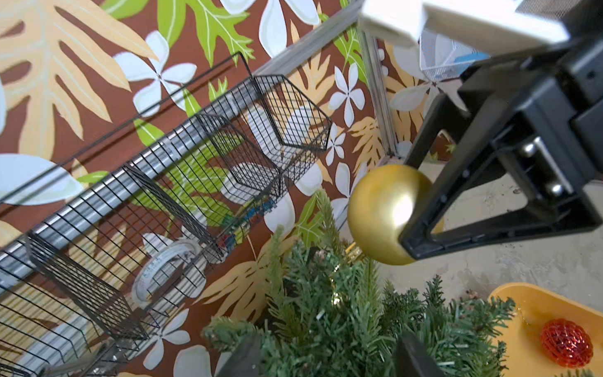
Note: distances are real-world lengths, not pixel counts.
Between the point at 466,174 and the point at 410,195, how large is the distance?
0.03 m

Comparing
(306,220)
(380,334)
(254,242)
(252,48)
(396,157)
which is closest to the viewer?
(380,334)

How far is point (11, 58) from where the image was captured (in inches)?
12.39

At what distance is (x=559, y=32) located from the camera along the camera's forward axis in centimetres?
10.4

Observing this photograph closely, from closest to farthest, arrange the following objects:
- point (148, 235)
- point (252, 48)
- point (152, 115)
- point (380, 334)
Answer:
point (380, 334) → point (152, 115) → point (148, 235) → point (252, 48)

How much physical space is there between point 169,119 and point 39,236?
19.5cm

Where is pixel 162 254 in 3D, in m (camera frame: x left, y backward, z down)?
(0.187, -0.400, 0.085)

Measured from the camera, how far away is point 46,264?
0.34 m

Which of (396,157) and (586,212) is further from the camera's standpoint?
(396,157)

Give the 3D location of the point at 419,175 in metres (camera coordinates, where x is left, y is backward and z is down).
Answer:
(-0.066, -0.148, -0.007)

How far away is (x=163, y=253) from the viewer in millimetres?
400

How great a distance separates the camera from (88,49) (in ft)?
1.16

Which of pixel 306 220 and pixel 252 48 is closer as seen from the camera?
pixel 252 48

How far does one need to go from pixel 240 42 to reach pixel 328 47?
0.745 feet

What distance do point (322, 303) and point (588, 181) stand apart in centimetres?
12.4

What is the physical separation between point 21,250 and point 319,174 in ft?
1.64

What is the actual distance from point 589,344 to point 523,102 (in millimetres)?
422

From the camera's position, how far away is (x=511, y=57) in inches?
4.83

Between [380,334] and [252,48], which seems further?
[252,48]

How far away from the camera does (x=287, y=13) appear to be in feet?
1.76

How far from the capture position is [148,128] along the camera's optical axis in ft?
1.34

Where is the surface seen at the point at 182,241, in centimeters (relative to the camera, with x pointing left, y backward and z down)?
(16.3, -40.5, 7.0)

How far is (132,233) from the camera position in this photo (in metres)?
0.42
